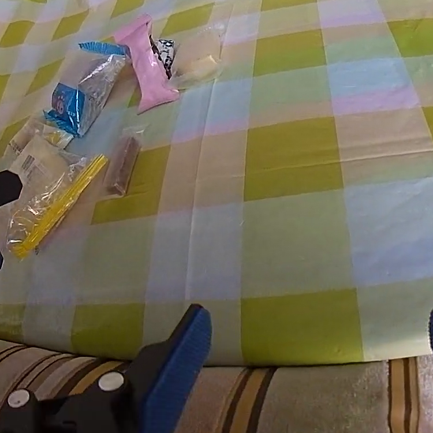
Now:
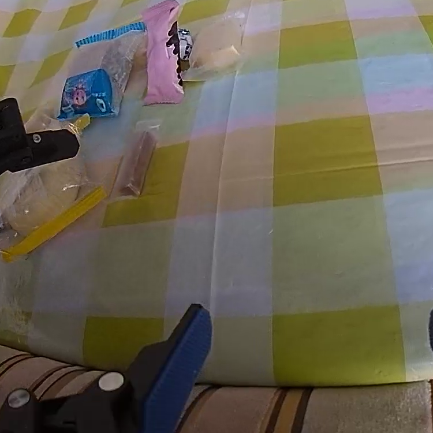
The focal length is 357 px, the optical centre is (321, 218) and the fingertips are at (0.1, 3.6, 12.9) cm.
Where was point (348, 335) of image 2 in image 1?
[309, 317]
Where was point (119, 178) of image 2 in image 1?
[106, 179]
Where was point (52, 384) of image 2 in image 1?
[40, 372]
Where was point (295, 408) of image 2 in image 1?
[258, 385]
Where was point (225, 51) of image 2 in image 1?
[204, 61]
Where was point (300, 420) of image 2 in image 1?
[262, 395]
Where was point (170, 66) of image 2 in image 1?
[159, 72]
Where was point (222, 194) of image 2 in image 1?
[198, 192]
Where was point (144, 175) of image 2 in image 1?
[129, 176]
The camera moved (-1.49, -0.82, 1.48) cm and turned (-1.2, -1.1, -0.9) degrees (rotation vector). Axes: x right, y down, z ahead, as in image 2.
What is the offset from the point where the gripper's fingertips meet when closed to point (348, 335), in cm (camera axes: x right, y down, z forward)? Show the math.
Match in image 1: (309, 317)
Lens distortion: small
Without the rotation = (309, 317) rotated by (1.2, 1.1, 0.9) degrees = (314, 309)
Shift in x = 314 − 348 = -34 px
Pixels from centre = 314 − 321 = -7 px
Depth = (focal length × move right − pixels from centre × move ahead) ÷ shift = (357 × (-1.49) − (-7) × 1.48) ÷ (-34) = (-531.93 − (-10.36)) ÷ (-34) = -521.57 ÷ (-34) = 15.3 cm
Right of the camera ≈ 1.3 cm
Down from the camera ≈ 5.3 cm
Offset = (right, down, depth) − fingertips = (1.3, 5.3, 15.3) − (0.1, 3.6, 12.9) = (1.2, 1.7, 2.4) cm
If I closed now, would that point be between the fingertips? no
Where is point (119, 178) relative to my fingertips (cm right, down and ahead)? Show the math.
Match in image 1: (106, 179)
Lens distortion: too large to triangulate
Depth ≈ 19.7 cm
Right of the camera ≈ -12.7 cm
Down from the camera ≈ -2.5 cm
Offset = (right, down, depth) − fingertips = (-12.7, -2.5, 19.7) − (0.1, 3.6, 12.9) = (-12.8, -6.1, 6.8) cm
If I closed now, would that point be between the fingertips? no
